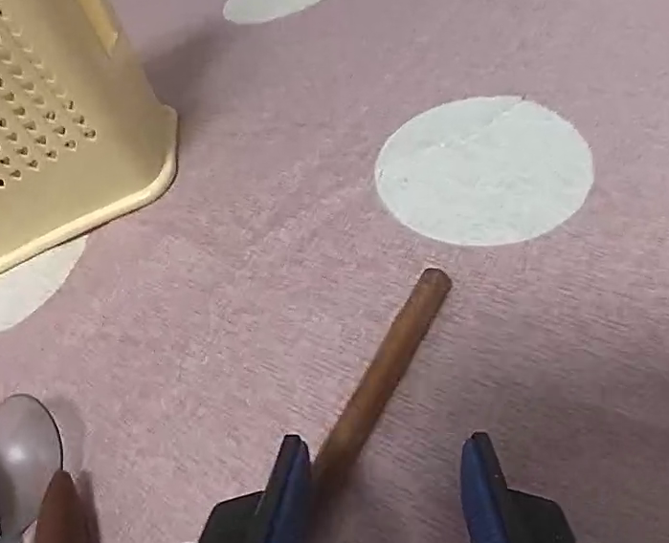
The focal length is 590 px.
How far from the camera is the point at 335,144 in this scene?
20.9 cm

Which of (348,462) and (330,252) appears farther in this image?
(330,252)

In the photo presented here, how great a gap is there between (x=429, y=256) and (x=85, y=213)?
140mm

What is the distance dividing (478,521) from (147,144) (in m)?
0.181

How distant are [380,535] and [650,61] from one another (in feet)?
0.633

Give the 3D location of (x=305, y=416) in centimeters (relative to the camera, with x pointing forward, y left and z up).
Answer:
(14.9, 0.8, -3.7)

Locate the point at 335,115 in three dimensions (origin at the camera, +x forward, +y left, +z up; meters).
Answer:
(0.220, 0.000, 0.060)

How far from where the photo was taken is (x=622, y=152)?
0.170 meters

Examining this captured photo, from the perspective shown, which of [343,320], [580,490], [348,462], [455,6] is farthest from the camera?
[455,6]

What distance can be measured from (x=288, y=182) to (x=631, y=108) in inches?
4.84

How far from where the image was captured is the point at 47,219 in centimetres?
21.9

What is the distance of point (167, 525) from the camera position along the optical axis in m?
0.141

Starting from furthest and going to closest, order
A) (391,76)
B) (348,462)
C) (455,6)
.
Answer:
(455,6), (391,76), (348,462)

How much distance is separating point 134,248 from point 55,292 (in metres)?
0.038

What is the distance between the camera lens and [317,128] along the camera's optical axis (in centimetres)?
21.8

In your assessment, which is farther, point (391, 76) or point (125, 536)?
point (391, 76)

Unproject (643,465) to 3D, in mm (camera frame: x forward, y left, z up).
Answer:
(115, -70, -44)

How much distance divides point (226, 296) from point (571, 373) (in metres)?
0.104

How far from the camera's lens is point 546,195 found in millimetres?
169

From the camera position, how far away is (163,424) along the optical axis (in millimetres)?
160

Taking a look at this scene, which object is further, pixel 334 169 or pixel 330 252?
pixel 334 169

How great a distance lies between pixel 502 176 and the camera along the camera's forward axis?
178 millimetres

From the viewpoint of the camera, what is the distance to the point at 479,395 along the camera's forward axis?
13.8cm
